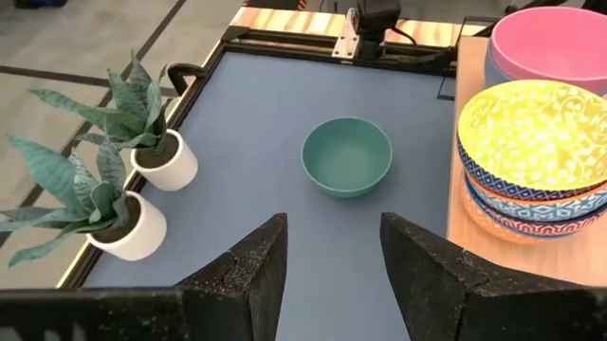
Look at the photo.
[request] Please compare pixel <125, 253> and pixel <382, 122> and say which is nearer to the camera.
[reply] Pixel <125, 253>.
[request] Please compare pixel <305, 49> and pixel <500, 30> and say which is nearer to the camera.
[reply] Pixel <500, 30>.
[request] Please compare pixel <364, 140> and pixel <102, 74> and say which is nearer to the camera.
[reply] Pixel <364, 140>.
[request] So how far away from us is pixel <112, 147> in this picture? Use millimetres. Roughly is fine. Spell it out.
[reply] Four hundred twenty millimetres.
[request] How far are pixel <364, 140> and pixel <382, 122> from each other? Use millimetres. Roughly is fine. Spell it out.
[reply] Ninety-six millimetres.
